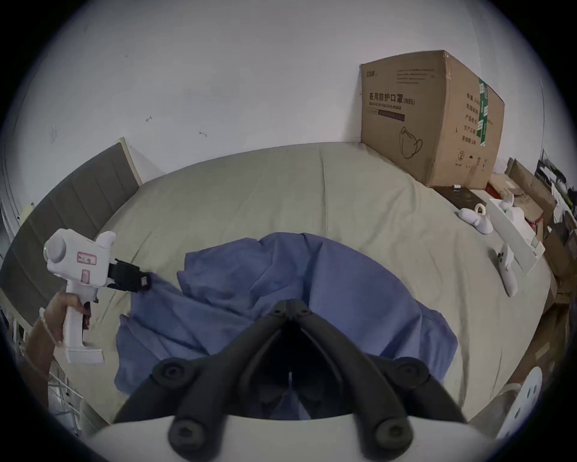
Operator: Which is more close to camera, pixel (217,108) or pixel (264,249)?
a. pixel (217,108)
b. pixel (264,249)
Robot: b
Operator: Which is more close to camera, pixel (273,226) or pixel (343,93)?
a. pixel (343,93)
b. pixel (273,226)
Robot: b
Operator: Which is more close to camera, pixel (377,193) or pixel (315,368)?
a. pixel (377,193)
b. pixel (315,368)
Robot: b
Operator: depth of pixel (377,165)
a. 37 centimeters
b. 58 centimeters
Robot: b
